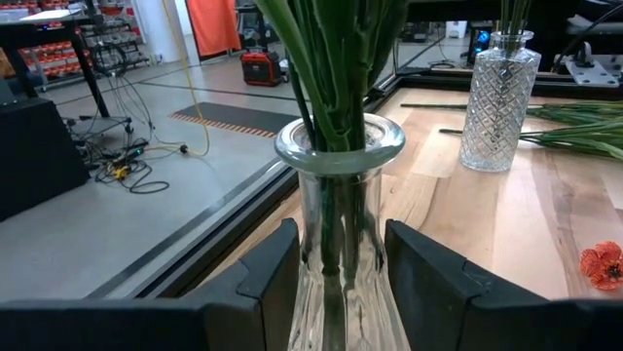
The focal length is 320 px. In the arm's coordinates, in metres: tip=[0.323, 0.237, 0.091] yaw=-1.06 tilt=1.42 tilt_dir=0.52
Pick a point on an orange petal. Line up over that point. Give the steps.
Orange petal: pixel (591, 268)
Spot straight below the gripper: below the image
Offset right in the image ≈ 0.169 m
Offset up in the image ≈ 0.068 m
Image right, in the arm's axes = (cos(yaw), sin(yaw)) = (cos(-1.06), sin(-1.06)) = (0.489, -0.872)
Image up, in the arm's axes = (-sin(yaw), cos(yaw)) = (0.872, 0.489)
Move = offset right × image right + offset up × image up = 0.169 × (0.489, -0.872) + 0.068 × (0.872, 0.489) = (0.142, -0.114) m
New position = tip + move = (0.323, 0.237) + (0.142, -0.114) = (0.465, 0.123) m
Length of the move = √(0.142² + (-0.114)²) = 0.182 m
Lined up to begin with (within 0.02 m)? 0.182 ≥ 0.02, so no
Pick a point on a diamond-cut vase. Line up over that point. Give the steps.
Diamond-cut vase: pixel (507, 63)
Spot straight below the gripper: below the image
Offset right in the image ≈ 0.168 m
Offset up in the image ≈ 0.214 m
Image right, in the arm's axes = (cos(yaw), sin(yaw)) = (cos(-1.06), sin(-1.06)) = (0.489, -0.872)
Image up, in the arm's axes = (-sin(yaw), cos(yaw)) = (0.872, 0.489)
Move = offset right × image right + offset up × image up = 0.168 × (0.489, -0.872) + 0.214 × (0.872, 0.489) = (0.269, -0.042) m
New position = tip + move = (0.323, 0.237) + (0.269, -0.042) = (0.592, 0.195) m
Length of the move = √(0.269² + (-0.042)²) = 0.272 m
Lined up to begin with (within 0.02 m)? 0.272 ≥ 0.02, so no
